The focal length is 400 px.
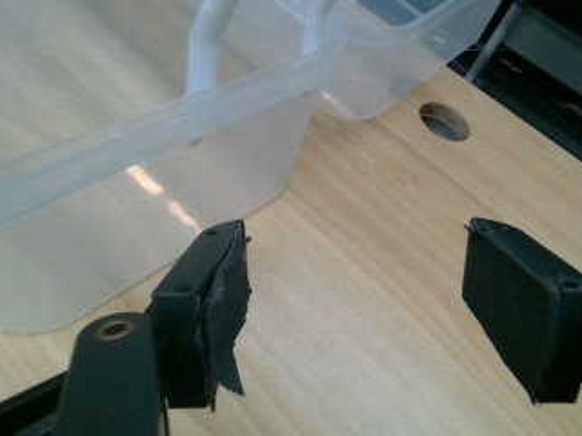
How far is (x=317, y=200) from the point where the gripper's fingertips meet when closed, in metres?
0.15

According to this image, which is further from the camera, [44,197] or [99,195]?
[99,195]

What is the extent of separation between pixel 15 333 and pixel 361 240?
179 mm

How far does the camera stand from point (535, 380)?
7.0 centimetres

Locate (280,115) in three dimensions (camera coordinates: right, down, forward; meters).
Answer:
(-0.004, -0.049, 0.190)

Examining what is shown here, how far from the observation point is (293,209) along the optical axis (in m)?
0.25

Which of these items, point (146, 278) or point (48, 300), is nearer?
point (48, 300)

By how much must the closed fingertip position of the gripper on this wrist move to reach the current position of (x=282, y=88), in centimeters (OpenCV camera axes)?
(-2.2, -6.1, 5.6)

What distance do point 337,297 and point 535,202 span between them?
0.20 metres

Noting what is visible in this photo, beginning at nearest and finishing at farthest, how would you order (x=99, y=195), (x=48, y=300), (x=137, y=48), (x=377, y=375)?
1. (x=99, y=195)
2. (x=48, y=300)
3. (x=377, y=375)
4. (x=137, y=48)

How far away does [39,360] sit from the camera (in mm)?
176

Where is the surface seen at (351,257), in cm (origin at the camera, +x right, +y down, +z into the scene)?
(3.7, 2.4, 23.7)

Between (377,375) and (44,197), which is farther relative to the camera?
(377,375)

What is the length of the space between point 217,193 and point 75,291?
74mm

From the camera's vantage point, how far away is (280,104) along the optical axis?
0.18 m

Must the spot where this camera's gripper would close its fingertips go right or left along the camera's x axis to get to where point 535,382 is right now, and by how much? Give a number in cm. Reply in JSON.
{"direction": "right", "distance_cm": 2.7}

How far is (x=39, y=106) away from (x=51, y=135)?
1.01 inches

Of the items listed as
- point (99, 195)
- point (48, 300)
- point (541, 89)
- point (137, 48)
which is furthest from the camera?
point (541, 89)

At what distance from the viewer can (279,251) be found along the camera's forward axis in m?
0.23

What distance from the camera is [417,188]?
0.28 metres

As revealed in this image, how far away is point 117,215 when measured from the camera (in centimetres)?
16.0

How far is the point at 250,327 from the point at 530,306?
5.93 inches

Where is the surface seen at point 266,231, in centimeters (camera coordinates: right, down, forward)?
(-1.4, 0.8, 23.5)

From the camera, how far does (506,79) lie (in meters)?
1.69

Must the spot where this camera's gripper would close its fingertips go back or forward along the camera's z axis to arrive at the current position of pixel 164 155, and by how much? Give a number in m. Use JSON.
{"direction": "forward", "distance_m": 0.043}

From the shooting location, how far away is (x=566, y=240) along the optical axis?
0.935ft

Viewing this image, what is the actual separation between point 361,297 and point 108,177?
14.5 centimetres
